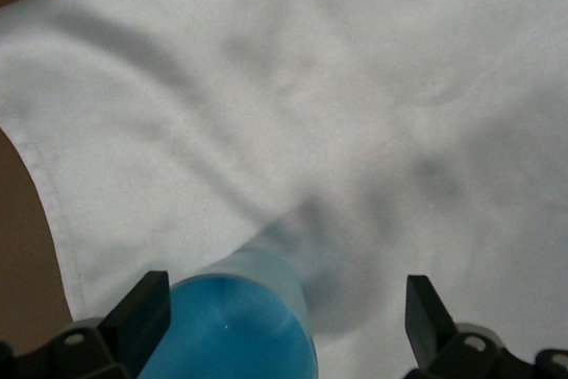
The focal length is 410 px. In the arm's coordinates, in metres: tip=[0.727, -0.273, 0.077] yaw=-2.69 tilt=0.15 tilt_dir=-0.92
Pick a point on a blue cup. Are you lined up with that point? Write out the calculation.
Blue cup: pixel (238, 333)
Going straight down, the gripper lands at: (300, 253)
Gap right in the picture ≈ -0.038 m
Gap up in the picture ≈ -0.046 m
Picture right, in the arm's axes = (cos(yaw), sin(yaw)) = (cos(-2.69), sin(-2.69)) = (-0.900, -0.436)
Picture up, in the arm's axes = (-sin(yaw), cos(yaw)) = (0.436, -0.900)
Move = gap right · picture right + gap up · picture up = -0.038 · (-0.900, -0.436) + (-0.046) · (0.436, -0.900) = (0.014, 0.058) m
Target = tip + move = (0.727, -0.273) + (0.014, 0.058) = (0.741, -0.215) m
Length of the move = √(0.014² + 0.058²) = 0.060 m
Lined up (within 0.02 m)? 0.060 ≥ 0.02, so no
